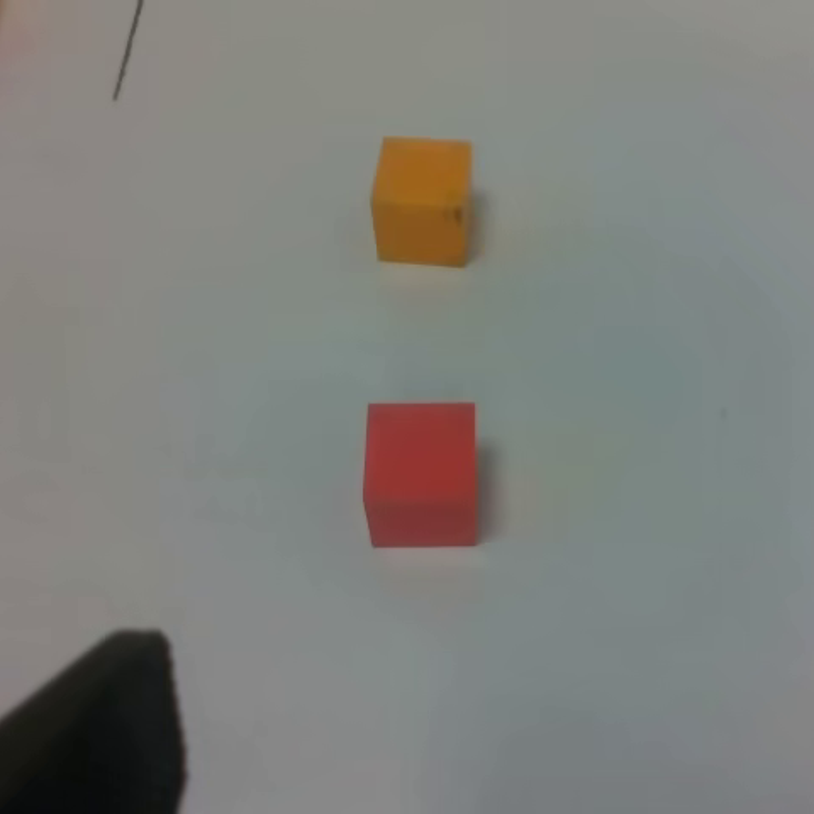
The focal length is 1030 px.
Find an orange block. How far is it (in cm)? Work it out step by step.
Location: (423, 202)
Opposite edges: (418, 263), (426, 139)
Size in pixels = sqrt((426 - 418)^2 + (263 - 139)^2) = 124 px
Real size ≈ 5.5 cm
Distance = focal length * real size / size in pixels = 1030 * 5.5 / 124 = 45.7 cm
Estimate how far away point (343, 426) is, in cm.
42.5
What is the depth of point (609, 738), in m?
0.35
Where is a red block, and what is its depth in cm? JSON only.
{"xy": [419, 475], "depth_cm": 36.7}
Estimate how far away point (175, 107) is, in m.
0.54
